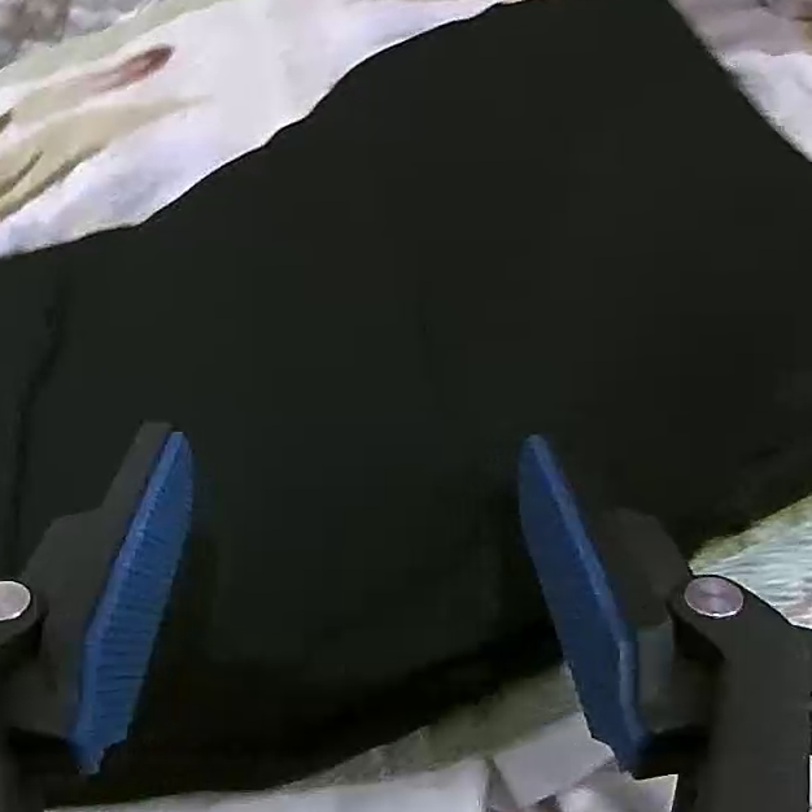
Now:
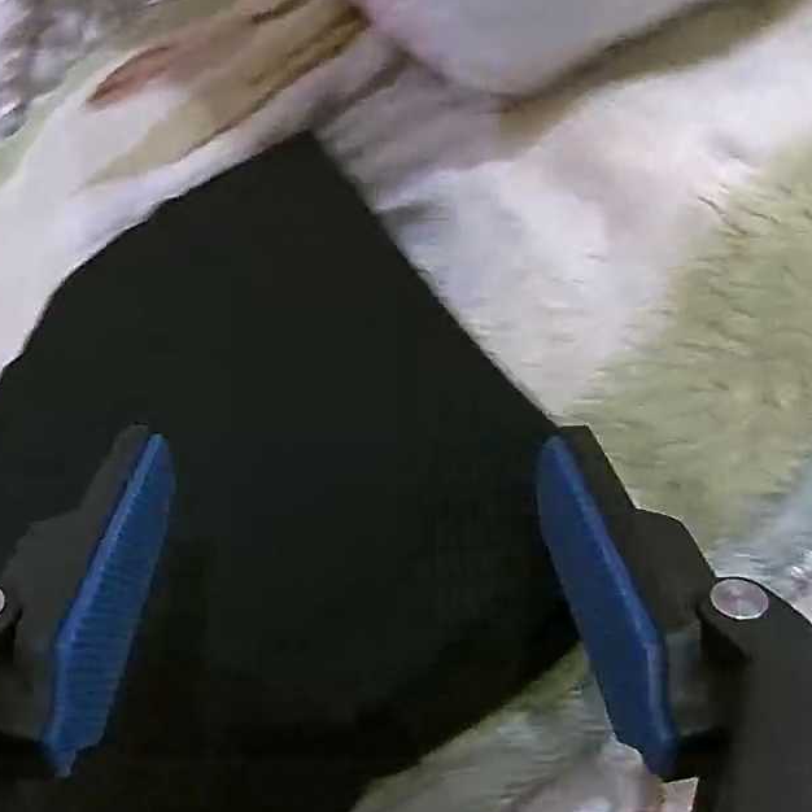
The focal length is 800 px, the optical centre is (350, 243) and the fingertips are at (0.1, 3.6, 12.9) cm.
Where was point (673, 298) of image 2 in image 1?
out of view
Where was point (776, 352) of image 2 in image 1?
out of view
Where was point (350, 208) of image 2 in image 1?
[694, 47]
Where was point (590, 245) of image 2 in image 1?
out of view
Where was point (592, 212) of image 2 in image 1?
out of view
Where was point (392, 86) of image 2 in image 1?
out of view
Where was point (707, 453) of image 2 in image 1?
out of view
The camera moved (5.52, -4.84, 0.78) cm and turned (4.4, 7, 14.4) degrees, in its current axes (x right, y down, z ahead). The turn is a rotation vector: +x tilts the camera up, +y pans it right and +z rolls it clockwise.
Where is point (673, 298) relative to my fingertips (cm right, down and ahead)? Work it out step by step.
In image 1: out of view, so can't triangulate
Depth by eye ≈ 15.7 cm
Right of the camera ≈ 6.7 cm
Down from the camera ≈ 1.2 cm
Offset = (right, down, depth) − fingertips = (6.7, 1.2, 15.7) − (0.1, 3.6, 12.9) = (6.6, -2.4, 2.8) cm
Between the fingers? no
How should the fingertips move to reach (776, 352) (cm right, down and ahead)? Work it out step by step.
In image 1: out of view, so can't triangulate
Depth by eye ≈ 13.7 cm
Right of the camera ≈ 8.2 cm
Down from the camera ≈ 2.1 cm
Offset = (right, down, depth) − fingertips = (8.2, 2.1, 13.7) − (0.1, 3.6, 12.9) = (8.1, -1.5, 0.8) cm
Between the fingers? no
